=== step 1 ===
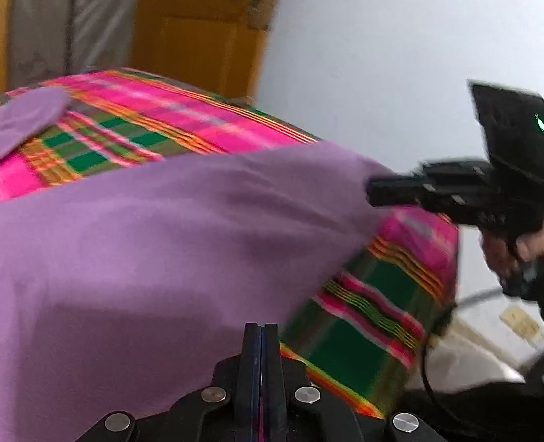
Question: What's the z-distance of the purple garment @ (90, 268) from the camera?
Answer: Around 153 mm.

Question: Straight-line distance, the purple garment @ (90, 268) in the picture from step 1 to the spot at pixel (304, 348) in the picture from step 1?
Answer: It's about 126 mm.

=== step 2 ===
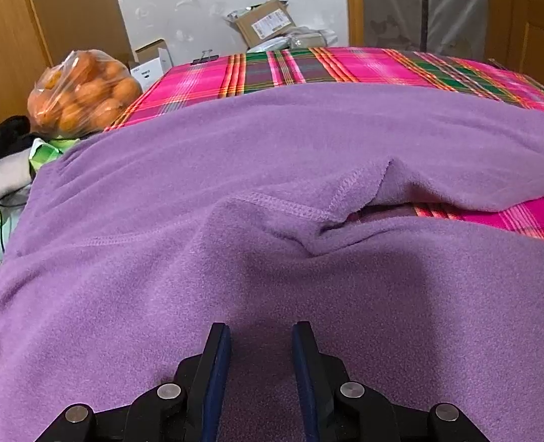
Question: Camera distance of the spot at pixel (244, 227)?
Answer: Approximately 142 mm.

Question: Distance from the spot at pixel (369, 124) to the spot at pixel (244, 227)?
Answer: About 149 mm apart.

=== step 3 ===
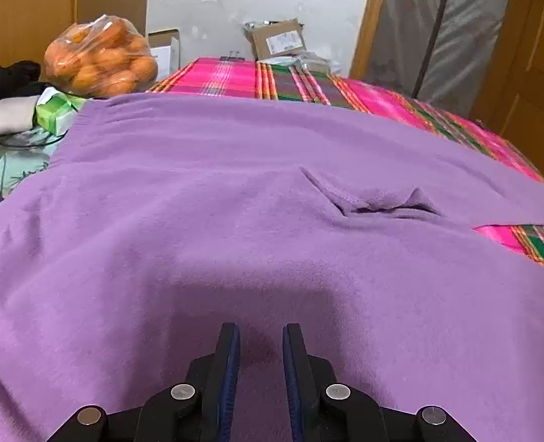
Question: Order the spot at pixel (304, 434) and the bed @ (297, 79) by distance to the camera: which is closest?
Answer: The closer one is the spot at pixel (304, 434).

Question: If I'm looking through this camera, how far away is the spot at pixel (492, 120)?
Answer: I'd estimate 1292 mm.

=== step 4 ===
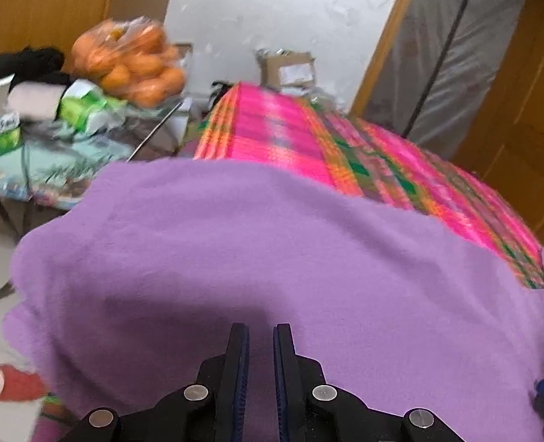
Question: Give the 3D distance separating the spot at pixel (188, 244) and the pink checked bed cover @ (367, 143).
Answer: Around 439 mm.

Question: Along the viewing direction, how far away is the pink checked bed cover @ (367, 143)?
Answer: About 508 mm.

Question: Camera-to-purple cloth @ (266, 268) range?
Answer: Approximately 155 mm.

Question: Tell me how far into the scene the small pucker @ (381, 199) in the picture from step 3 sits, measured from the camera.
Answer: Close to 195 mm.

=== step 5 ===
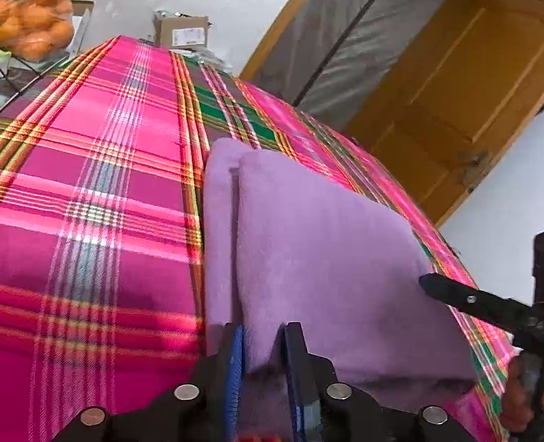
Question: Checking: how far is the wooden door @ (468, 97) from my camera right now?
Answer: Looks like 1153 mm.

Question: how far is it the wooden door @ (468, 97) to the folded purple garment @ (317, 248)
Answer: About 1440 mm apart.

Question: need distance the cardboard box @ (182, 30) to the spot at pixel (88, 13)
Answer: Around 445 mm.

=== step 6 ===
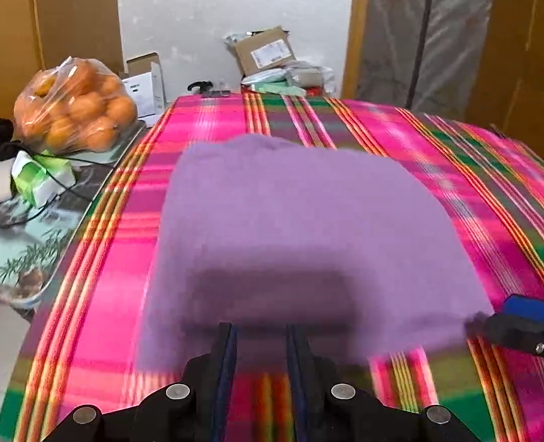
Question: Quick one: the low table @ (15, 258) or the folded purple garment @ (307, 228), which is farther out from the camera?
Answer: It would be the low table.

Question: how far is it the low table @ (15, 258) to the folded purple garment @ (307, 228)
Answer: It's about 459 mm.

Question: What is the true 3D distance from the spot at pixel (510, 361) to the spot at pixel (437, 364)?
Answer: I get 67 mm.

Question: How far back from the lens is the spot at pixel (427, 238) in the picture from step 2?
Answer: It's roughly 139 mm from the lens.

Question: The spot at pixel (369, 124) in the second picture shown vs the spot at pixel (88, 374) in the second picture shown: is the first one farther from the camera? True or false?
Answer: True

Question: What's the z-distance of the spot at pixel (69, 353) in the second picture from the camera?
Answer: 114 mm.

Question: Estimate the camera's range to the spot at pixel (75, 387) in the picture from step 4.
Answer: About 85 mm from the camera.

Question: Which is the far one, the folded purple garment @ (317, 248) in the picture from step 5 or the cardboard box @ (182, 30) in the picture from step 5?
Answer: The cardboard box, by depth.

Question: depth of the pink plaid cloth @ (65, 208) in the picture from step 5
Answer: 142 mm or so.

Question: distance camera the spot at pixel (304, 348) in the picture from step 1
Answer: 151 mm from the camera.

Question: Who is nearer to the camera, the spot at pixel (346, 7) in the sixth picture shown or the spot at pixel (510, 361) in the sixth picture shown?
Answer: It looks like the spot at pixel (510, 361) in the sixth picture shown is nearer.

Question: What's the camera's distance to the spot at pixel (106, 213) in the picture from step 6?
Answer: 252 mm.

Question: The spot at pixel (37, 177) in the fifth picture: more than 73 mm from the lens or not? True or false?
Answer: True

